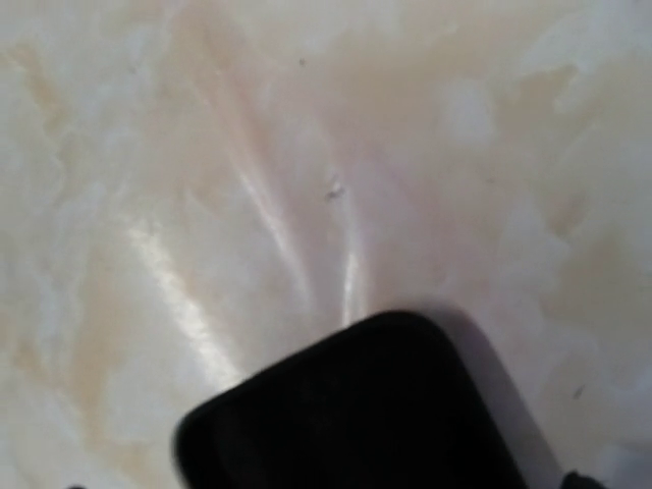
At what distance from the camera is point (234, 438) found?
128mm

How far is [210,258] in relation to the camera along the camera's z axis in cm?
13.9

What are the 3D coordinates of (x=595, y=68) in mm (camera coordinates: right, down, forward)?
(64, -41, 109)

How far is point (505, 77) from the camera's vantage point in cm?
11.6

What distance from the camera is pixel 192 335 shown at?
0.457 feet

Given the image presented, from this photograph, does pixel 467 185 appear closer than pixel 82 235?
Yes

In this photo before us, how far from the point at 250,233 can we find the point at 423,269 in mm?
46

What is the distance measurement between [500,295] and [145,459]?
0.11 meters

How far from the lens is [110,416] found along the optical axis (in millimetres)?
147

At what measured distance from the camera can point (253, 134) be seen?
5.38 inches

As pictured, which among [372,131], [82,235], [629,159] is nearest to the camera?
[629,159]

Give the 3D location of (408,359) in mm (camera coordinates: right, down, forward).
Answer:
(20, 26, 114)

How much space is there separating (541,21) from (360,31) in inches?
1.79

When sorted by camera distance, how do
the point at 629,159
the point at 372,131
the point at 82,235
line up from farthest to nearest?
the point at 82,235 → the point at 372,131 → the point at 629,159

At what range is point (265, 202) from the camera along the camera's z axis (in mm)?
134

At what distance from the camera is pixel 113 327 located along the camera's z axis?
0.487 ft

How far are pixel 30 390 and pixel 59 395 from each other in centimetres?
1.5

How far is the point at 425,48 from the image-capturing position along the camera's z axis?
0.12 m

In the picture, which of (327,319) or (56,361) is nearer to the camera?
(327,319)

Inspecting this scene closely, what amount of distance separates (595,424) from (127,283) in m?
0.13

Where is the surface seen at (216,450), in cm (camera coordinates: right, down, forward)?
(-2.7, 5.4, 12.9)

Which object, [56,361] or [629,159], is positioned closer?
[629,159]

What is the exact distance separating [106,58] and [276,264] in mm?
91
